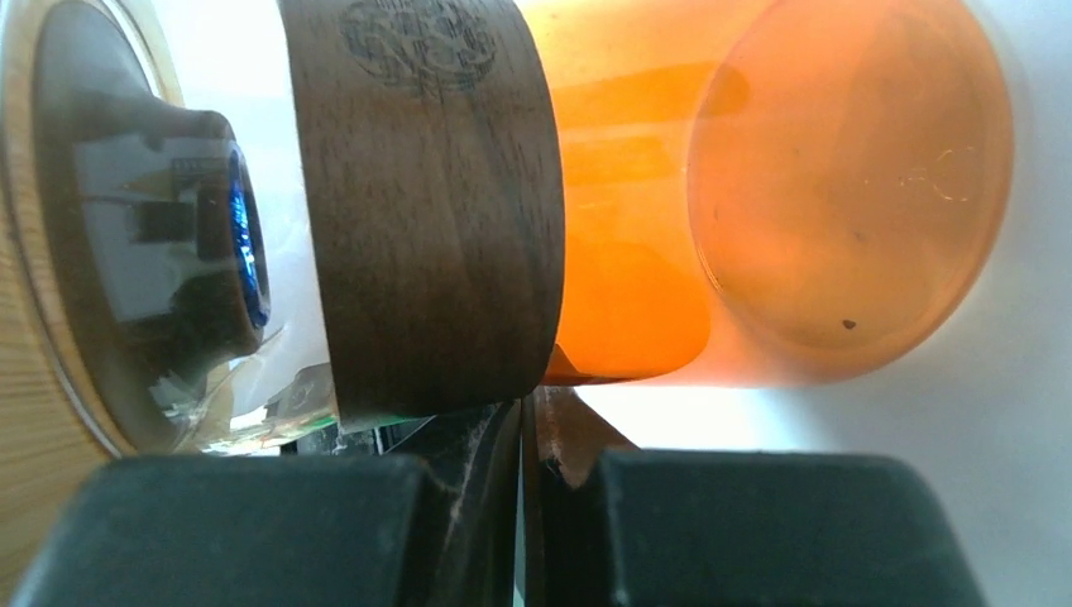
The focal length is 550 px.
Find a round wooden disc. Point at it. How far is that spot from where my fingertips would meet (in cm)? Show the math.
Where the fingertips would meet: pixel (522, 368), depth ≈ 14.9 cm
Round wooden disc: pixel (430, 138), depth ≈ 8.1 cm
Ahead = object depth − fingertip depth = 8.1 − 14.9 = -6.8 cm
Right of the fingertips ≈ -1.3 cm
Down from the fingertips ≈ -4.2 cm
Straight-line distance = √(ahead² + right² + down²) = √((-6.8)² + (-1.3)² + (-4.2)²) = 8.1 cm
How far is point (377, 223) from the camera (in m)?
0.080
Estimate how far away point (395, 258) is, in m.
0.081
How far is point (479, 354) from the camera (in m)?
0.091
